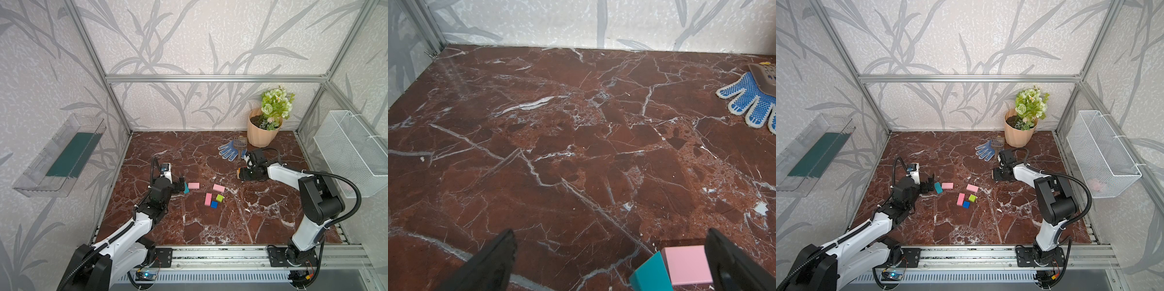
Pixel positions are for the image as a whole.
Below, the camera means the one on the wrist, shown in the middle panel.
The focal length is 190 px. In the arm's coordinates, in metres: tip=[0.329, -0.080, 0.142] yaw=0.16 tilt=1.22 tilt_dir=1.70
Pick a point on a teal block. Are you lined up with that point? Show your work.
Teal block: at (653, 281)
Spot straight below the gripper: (600, 282)
Error right in the image ~ 0.046 m
Error up in the image ~ -0.003 m
Image right, in the arm's axes = (cos(yaw), sin(yaw)) = (cos(0.16), sin(0.16)) = (0.987, 0.159)
Image up, in the arm's axes = (-sin(yaw), cos(yaw)) = (-0.159, 0.987)
Move = error right * image right + error up * image up = 0.046 * (0.987, 0.159) + (-0.003) * (-0.159, 0.987) = (0.046, 0.004) m
New position = tip + move = (0.329, -0.080) + (0.046, 0.004) = (0.375, -0.076) m
Length of the move = sqrt(0.046**2 + 0.004**2) = 0.046 m
Lined up (within 0.02 m)? 0.046 >= 0.02, so no
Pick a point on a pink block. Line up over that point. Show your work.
Pink block: at (686, 265)
Spot straight below the gripper: (600, 282)
Error right in the image ~ 0.085 m
Error up in the image ~ 0.011 m
Image right, in the arm's axes = (cos(yaw), sin(yaw)) = (cos(0.16), sin(0.16)) = (0.987, 0.159)
Image up, in the arm's axes = (-sin(yaw), cos(yaw)) = (-0.159, 0.987)
Move = error right * image right + error up * image up = 0.085 * (0.987, 0.159) + 0.011 * (-0.159, 0.987) = (0.082, 0.024) m
New position = tip + move = (0.329, -0.080) + (0.082, 0.024) = (0.411, -0.056) m
Length of the move = sqrt(0.082**2 + 0.024**2) = 0.085 m
Lined up before the move (within 0.02 m)? 0.085 >= 0.02, so no
